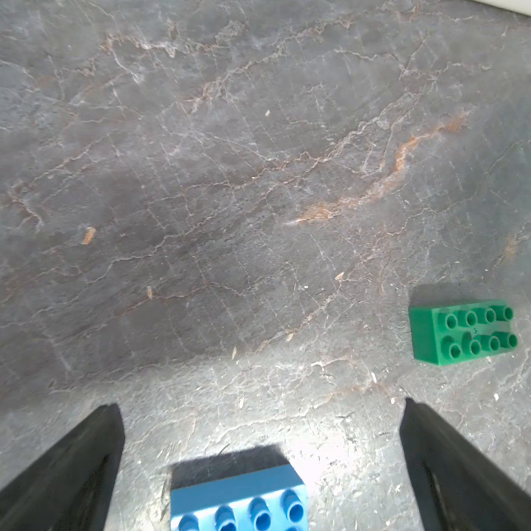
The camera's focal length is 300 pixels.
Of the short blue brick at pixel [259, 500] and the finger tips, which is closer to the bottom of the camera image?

the short blue brick at pixel [259, 500]

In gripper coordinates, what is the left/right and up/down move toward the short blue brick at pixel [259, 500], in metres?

right 0.001 metres; down 0.068 metres

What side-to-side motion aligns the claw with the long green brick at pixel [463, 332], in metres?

right 0.127 metres

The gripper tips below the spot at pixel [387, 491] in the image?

no

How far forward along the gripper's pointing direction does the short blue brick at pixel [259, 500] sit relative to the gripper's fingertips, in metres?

0.013 metres

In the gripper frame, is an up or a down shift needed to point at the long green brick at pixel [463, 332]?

down

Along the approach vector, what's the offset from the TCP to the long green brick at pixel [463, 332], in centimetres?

8.2 centimetres

